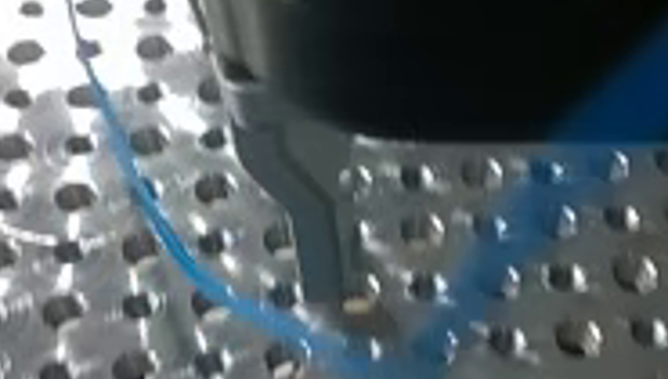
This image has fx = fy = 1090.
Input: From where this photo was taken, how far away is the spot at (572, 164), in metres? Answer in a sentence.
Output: The spot at (572, 164) lies at roughly 0.237 metres from the camera.
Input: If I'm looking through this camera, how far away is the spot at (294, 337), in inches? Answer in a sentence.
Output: The distance from the camera to the spot at (294, 337) is 8.5 inches.
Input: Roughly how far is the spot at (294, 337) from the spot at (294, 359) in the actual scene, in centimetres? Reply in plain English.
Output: Straight-line distance, the spot at (294, 337) to the spot at (294, 359): 0.4 centimetres.
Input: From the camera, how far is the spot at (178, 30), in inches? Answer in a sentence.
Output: The z-distance from the camera to the spot at (178, 30) is 10.5 inches.
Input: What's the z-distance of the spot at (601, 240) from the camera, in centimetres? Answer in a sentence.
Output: The spot at (601, 240) lies at roughly 22.5 centimetres from the camera.
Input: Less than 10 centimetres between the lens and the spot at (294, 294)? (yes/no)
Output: No.
